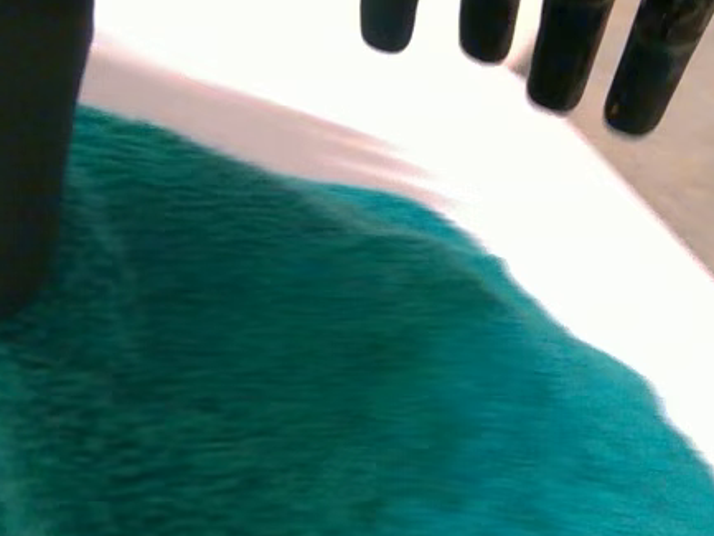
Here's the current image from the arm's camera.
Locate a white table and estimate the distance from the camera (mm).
(x=640, y=315), 447 millimeters

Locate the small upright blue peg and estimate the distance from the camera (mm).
small upright blue peg not visible

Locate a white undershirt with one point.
can't see any white undershirt

